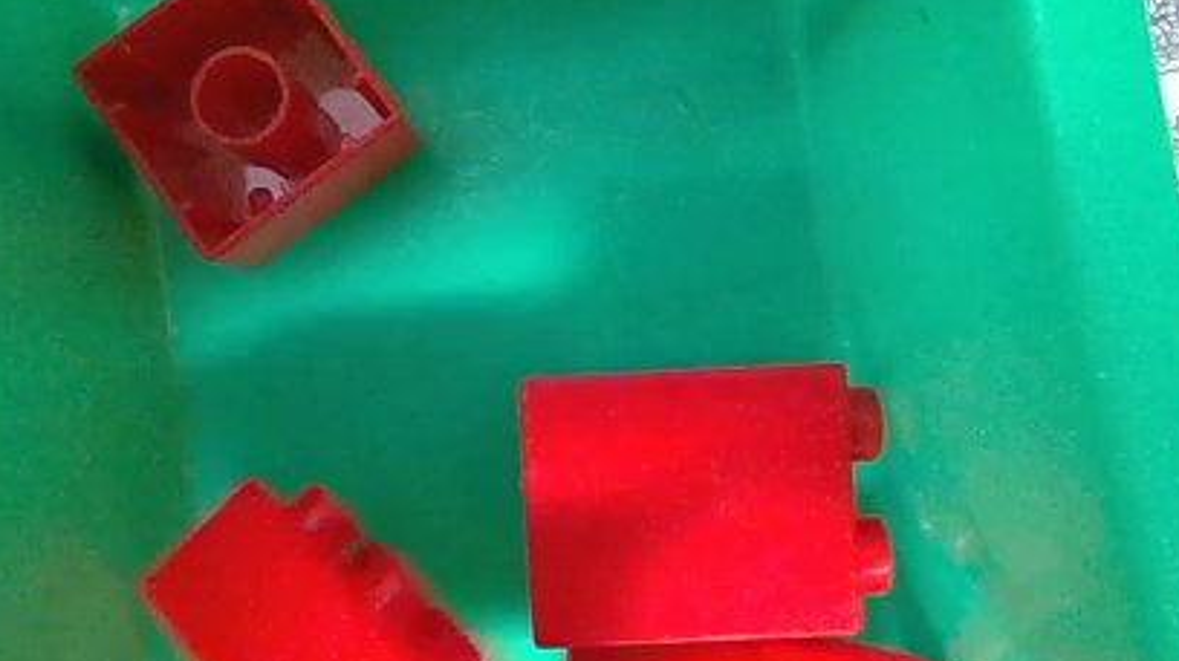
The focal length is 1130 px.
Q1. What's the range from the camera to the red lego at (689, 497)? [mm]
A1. 130

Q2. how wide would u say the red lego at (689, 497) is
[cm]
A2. 3.8

